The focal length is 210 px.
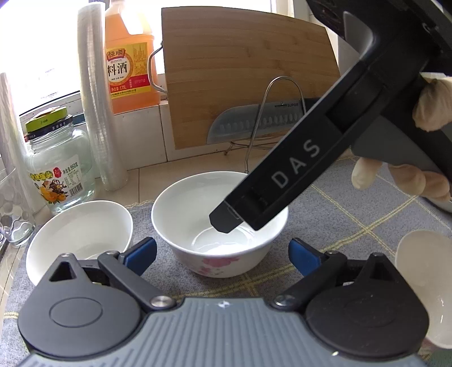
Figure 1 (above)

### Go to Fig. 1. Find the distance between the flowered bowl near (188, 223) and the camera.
~202 mm

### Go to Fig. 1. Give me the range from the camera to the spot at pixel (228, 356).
~37 mm

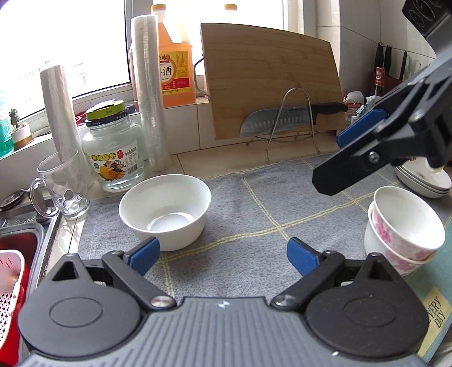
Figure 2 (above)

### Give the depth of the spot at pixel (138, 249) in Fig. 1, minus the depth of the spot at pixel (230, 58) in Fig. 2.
-246 mm

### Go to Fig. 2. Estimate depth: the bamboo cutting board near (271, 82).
~388 mm

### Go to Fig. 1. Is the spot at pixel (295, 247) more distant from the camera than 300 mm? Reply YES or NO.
NO

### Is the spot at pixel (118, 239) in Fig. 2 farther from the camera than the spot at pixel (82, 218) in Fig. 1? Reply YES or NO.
YES

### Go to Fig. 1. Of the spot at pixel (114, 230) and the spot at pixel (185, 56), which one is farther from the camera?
The spot at pixel (185, 56)

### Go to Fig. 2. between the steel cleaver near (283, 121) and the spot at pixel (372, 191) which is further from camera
The steel cleaver near (283, 121)

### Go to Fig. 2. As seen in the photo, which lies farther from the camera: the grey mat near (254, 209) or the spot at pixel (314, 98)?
The spot at pixel (314, 98)

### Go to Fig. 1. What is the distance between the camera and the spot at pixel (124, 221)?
~168 mm

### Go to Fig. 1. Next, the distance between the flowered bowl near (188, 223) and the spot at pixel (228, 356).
~169 mm

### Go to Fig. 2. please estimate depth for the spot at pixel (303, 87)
~413 mm

